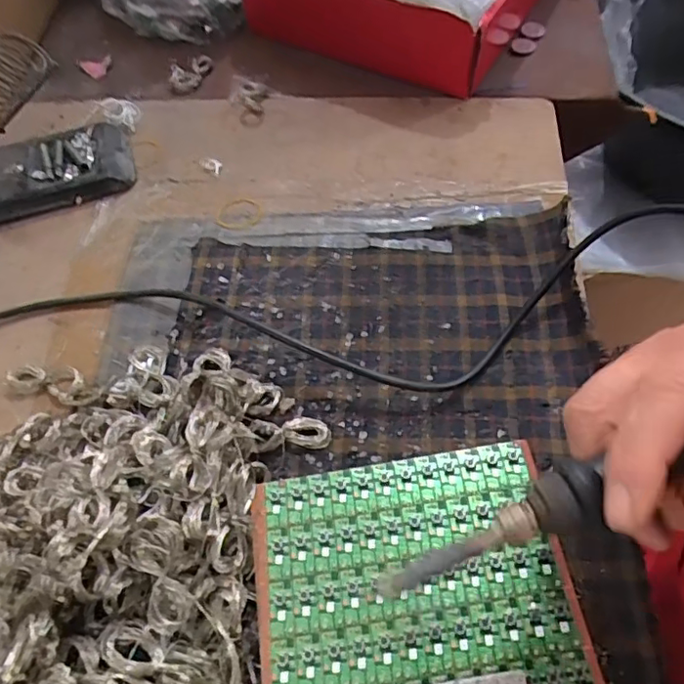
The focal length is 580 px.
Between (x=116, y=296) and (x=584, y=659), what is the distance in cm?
31.4

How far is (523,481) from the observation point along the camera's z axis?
0.26m

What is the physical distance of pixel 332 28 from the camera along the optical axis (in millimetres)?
433

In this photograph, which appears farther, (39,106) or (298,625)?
(39,106)

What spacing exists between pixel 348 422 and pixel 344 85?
297 mm

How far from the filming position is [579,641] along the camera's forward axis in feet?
0.73

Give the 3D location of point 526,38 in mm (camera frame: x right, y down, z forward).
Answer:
(151, -248, 452)

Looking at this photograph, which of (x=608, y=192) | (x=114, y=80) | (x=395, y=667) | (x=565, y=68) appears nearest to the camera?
(x=395, y=667)

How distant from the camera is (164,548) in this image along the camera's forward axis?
262 millimetres

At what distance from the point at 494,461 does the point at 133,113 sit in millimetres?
373

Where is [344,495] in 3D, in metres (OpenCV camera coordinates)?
(0.002, 0.069, 0.263)

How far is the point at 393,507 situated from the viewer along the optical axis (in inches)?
10.15

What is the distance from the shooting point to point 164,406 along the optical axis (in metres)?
0.32

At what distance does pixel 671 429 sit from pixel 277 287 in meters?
0.25

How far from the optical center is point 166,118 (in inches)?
17.71

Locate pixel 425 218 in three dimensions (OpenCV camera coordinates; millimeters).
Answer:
(56, -82, 378)

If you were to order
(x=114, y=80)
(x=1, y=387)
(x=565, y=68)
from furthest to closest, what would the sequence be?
(x=114, y=80)
(x=565, y=68)
(x=1, y=387)

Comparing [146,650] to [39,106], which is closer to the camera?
[146,650]

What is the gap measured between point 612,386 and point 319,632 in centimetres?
14.8

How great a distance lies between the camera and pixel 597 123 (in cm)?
44.0

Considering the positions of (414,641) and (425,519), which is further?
(425,519)

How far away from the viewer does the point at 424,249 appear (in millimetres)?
366

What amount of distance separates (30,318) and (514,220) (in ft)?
1.02
